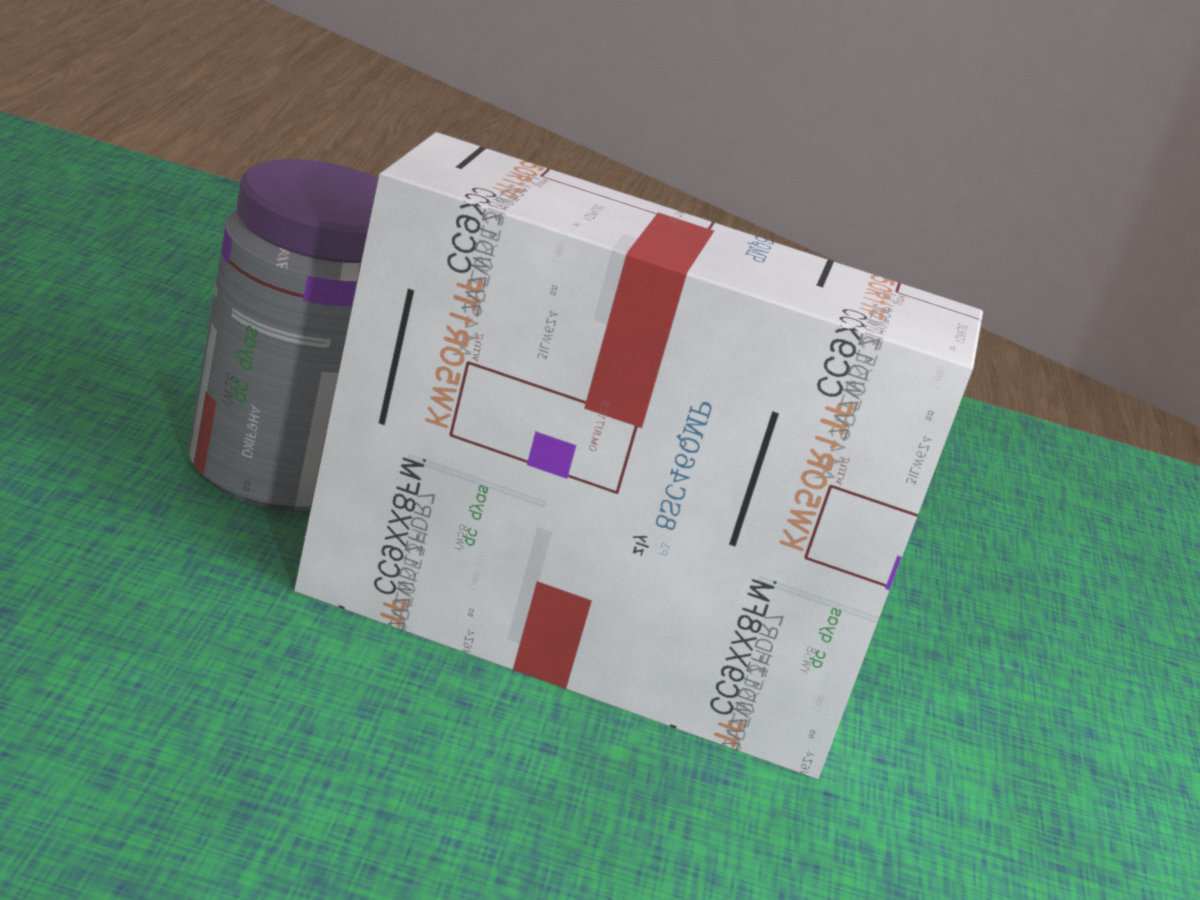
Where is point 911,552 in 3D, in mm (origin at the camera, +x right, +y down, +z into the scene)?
(139, 46, 825)

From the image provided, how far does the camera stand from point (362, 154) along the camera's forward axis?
375.4 cm

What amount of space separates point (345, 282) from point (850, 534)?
0.207 meters

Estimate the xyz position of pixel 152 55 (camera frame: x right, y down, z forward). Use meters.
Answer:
(-0.961, -0.847, 3.974)

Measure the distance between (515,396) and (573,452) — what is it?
0.089ft

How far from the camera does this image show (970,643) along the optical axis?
766 millimetres

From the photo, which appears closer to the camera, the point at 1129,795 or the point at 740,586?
the point at 740,586

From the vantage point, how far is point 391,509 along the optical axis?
0.652m

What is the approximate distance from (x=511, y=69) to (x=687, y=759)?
3.703 metres

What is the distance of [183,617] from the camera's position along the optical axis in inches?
25.40

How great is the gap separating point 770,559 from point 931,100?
3.209 meters

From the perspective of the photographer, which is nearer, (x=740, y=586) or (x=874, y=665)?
(x=740, y=586)

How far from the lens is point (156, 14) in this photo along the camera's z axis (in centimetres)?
423.5

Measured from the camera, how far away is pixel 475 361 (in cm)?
62.1

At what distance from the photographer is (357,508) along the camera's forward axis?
655 mm

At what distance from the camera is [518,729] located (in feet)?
2.087

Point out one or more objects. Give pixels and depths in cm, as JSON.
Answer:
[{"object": "jar", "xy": [279, 329], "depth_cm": 68.2}]

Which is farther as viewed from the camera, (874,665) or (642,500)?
(874,665)
